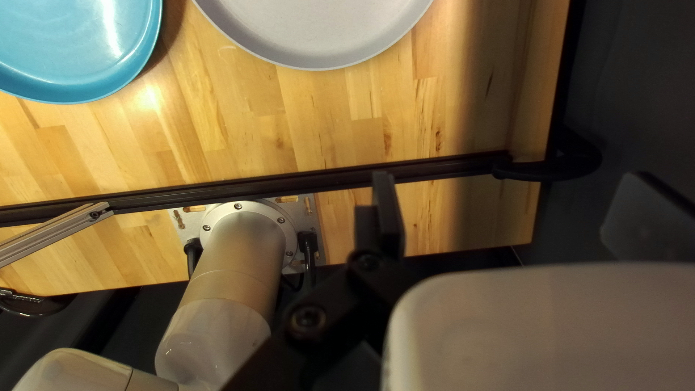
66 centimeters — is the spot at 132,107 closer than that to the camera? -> yes
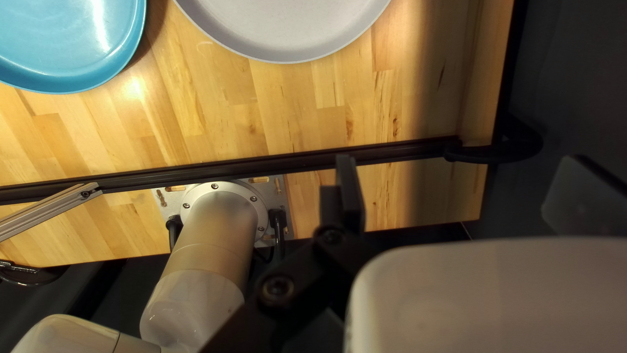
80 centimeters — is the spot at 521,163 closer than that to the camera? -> yes
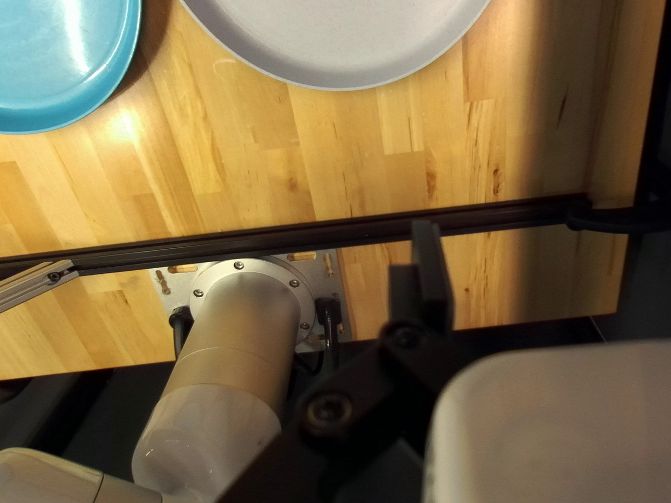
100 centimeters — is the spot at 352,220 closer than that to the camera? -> yes
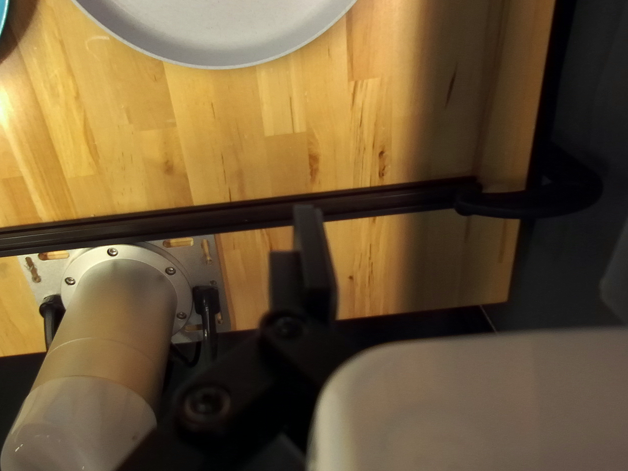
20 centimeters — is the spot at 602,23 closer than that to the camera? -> no
